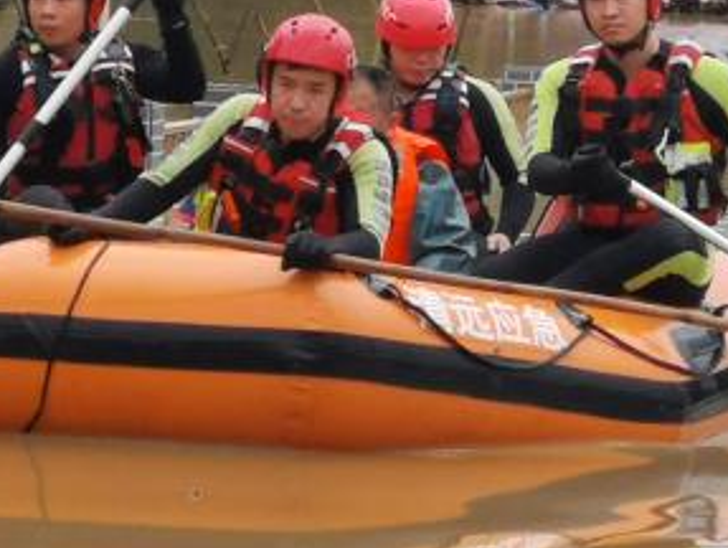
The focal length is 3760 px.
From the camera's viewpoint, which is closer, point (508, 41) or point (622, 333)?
point (622, 333)

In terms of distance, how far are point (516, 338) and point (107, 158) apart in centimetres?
162

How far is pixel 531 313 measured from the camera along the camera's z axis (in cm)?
1150

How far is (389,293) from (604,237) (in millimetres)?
1267

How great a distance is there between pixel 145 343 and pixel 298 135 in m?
0.83

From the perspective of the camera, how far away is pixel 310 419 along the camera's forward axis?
11.0m

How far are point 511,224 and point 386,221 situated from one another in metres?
1.52

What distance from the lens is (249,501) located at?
10229 millimetres

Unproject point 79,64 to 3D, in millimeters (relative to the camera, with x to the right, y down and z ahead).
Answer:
(-883, -650, 11731)

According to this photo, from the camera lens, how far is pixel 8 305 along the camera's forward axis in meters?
11.0

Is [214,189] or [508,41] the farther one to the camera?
[508,41]

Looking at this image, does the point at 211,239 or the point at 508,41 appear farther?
the point at 508,41

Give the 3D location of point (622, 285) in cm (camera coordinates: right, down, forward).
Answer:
(83, 4, 1209)

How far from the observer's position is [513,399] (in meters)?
11.3

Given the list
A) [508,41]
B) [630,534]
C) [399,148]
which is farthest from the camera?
[508,41]

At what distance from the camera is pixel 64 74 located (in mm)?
11973

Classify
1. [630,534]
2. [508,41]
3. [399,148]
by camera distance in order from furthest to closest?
[508,41]
[399,148]
[630,534]

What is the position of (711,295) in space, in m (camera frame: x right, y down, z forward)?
(1.18, 0.07, 12.79)

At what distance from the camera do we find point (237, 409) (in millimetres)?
10988

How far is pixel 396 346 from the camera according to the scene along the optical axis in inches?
435

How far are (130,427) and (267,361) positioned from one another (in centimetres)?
48

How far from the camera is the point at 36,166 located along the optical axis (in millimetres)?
12175

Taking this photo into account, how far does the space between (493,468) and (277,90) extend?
128 cm
